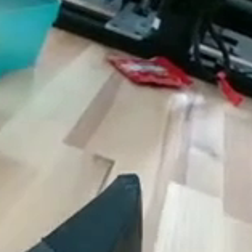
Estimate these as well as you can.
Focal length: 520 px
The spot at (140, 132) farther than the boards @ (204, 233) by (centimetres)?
approx. 11.0 centimeters
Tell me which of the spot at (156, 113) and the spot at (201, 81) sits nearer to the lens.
the spot at (156, 113)
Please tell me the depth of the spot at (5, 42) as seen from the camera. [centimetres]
approx. 45.9 centimeters
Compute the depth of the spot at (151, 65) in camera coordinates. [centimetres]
approx. 60.5 centimeters
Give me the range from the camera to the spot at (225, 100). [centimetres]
approx. 60.6 centimeters
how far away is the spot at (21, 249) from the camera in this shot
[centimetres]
approx. 28.4 centimeters
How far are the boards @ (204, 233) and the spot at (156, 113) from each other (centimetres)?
approx. 18.3 centimeters
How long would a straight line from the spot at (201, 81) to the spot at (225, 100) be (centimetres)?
approx. 5.0 centimeters
